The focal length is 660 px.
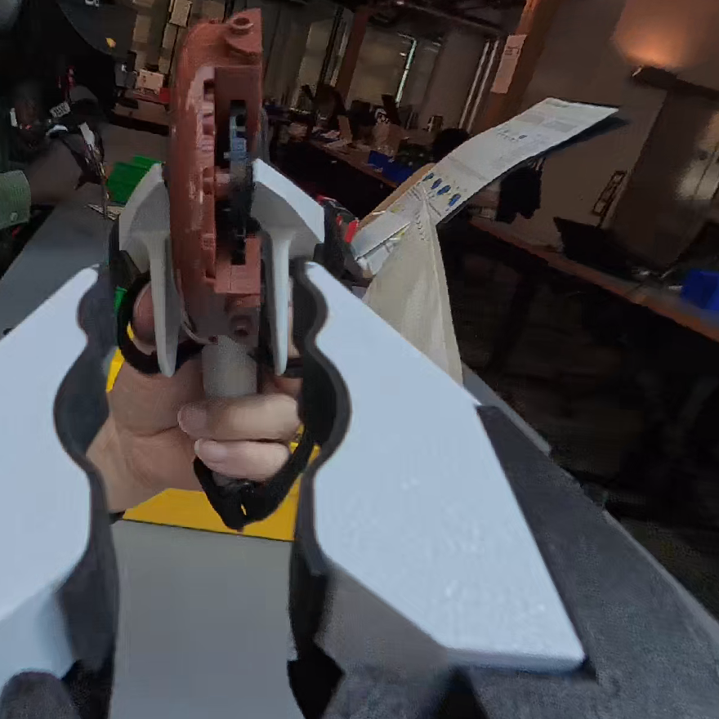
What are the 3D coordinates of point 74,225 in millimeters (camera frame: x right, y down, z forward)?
(-589, -278, 1242)

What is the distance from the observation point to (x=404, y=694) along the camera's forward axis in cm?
6.9

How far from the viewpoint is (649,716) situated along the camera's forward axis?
0.07 meters

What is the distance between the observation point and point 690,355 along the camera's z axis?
2.35m

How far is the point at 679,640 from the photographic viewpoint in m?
0.07

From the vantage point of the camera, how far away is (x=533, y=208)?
5075mm

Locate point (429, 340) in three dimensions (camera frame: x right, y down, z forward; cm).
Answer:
(4.9, -1.9, 57.9)

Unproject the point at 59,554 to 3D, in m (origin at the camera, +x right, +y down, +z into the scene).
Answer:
(-0.033, 0.021, 0.068)

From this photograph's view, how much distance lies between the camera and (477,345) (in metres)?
4.04

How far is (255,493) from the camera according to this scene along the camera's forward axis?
256 mm

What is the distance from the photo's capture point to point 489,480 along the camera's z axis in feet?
0.29

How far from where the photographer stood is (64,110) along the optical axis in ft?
3.75
